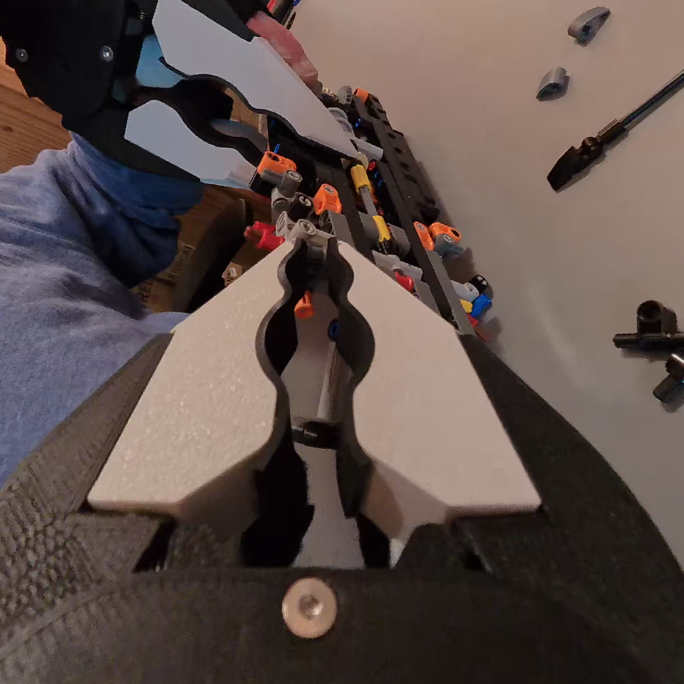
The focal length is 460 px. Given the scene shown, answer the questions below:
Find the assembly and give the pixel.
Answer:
(380,204)

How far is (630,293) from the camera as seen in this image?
0.161 metres

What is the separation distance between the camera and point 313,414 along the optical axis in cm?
28.5

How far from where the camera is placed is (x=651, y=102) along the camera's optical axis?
16.4cm

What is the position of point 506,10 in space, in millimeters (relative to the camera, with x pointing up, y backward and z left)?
(191, -246, -92)

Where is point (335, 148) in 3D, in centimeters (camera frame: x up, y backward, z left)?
(8.8, -19.7, 0.4)

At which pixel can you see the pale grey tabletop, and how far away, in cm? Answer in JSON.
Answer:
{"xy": [600, 216], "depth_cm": 17.5}

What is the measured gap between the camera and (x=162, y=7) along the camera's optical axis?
16.7 centimetres

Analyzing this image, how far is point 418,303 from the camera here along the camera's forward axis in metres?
0.105

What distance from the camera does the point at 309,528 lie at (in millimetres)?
277

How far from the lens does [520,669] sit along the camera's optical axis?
0.051 m

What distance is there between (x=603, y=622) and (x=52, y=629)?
60mm

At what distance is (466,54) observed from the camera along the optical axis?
266mm

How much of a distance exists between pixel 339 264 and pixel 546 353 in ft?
0.328

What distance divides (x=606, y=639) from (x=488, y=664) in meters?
0.013
